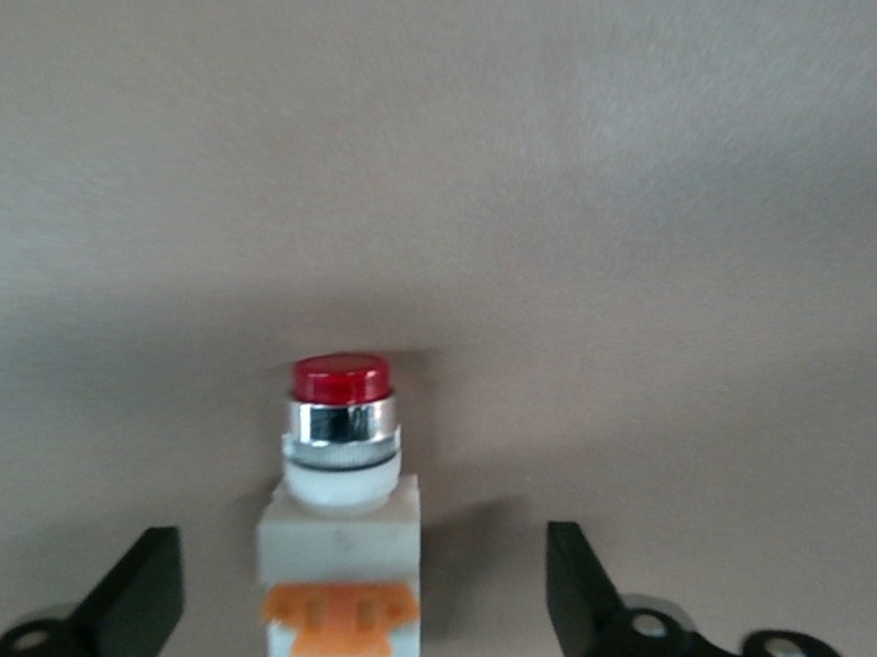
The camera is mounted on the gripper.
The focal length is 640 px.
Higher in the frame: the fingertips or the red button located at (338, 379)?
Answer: the red button located at (338, 379)
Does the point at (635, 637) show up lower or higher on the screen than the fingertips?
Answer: lower
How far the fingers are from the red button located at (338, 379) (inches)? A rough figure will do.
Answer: 2 inches
